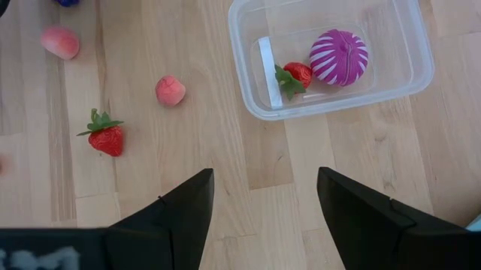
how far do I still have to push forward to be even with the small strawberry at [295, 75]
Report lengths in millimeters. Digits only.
150

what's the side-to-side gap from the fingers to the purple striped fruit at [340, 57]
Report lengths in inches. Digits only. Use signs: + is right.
3.2

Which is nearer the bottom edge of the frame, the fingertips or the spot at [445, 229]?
the spot at [445, 229]

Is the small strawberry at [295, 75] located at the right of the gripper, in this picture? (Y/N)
Y

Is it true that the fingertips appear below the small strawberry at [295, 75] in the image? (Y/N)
Y

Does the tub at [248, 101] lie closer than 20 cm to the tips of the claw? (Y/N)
Y

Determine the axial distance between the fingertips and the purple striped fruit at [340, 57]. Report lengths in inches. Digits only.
5.6

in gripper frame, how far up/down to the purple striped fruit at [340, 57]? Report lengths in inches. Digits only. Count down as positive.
-1.8

